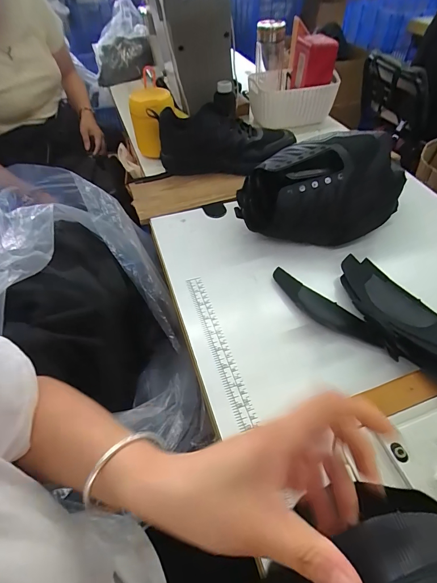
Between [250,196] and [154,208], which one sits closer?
[250,196]

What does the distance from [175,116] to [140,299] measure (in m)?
0.384

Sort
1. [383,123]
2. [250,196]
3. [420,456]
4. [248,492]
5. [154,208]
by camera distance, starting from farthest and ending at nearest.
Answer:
[383,123]
[154,208]
[250,196]
[420,456]
[248,492]

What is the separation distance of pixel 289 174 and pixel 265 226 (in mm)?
79

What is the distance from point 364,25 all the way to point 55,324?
1999mm

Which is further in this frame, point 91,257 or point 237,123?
point 237,123

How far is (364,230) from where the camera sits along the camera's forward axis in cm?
51.2

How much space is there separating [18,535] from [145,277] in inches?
13.94

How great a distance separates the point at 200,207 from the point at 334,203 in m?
0.237

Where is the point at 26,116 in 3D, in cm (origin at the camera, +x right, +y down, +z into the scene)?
(-59.2, -54.0, 103.3)

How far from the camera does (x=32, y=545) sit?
0.663 ft

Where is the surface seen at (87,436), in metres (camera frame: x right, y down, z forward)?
(-0.109, 0.120, 0.277)

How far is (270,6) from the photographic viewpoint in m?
1.769

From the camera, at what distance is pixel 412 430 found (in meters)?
0.336

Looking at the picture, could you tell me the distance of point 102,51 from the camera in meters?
1.201

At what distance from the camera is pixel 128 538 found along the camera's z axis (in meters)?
0.389

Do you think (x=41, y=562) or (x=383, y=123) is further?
(x=383, y=123)

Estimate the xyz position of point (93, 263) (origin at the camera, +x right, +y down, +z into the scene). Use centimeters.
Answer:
(-18.9, -4.2, 50.6)

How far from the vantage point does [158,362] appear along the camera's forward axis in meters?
0.601

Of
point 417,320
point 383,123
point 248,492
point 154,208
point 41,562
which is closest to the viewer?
point 248,492

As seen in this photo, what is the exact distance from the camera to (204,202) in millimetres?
604

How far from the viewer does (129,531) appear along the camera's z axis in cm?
39.0

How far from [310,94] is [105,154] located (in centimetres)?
60.6
